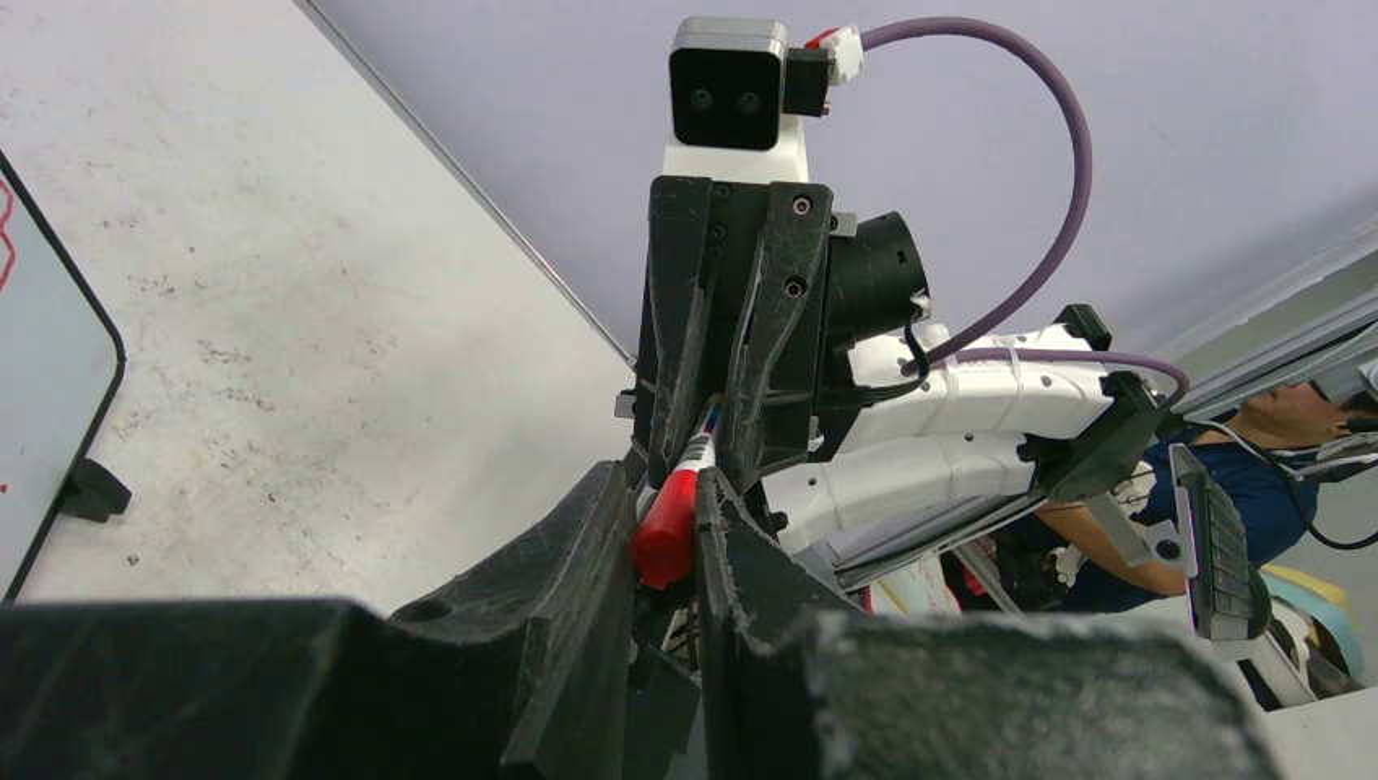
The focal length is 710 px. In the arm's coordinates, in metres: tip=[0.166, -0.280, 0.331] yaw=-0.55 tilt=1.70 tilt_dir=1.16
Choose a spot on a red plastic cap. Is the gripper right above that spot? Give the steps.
Red plastic cap: pixel (662, 545)
Going straight down, the gripper lands: below the image
Gap right in the image ≈ 0.000 m
Gap up in the image ≈ -0.019 m (as if seen from straight overhead; perspective puts the point's pixel above the landing spot)
Image right, in the arm's axes = (cos(yaw), sin(yaw)) = (cos(-0.55), sin(-0.55)) = (0.853, -0.523)
Image up, in the arm's axes = (-sin(yaw), cos(yaw)) = (0.523, 0.853)
Move = gap right × image right + gap up × image up = 0.000 × (0.853, -0.523) + (-0.019) × (0.523, 0.853) = (-0.010, -0.016) m
New position = tip + move = (0.166, -0.280) + (-0.010, -0.016) = (0.156, -0.296) m
Length of the move = √((-0.010)² + (-0.016)²) = 0.019 m
Lined up (within 0.02 m)? 0.019 < 0.02, so yes
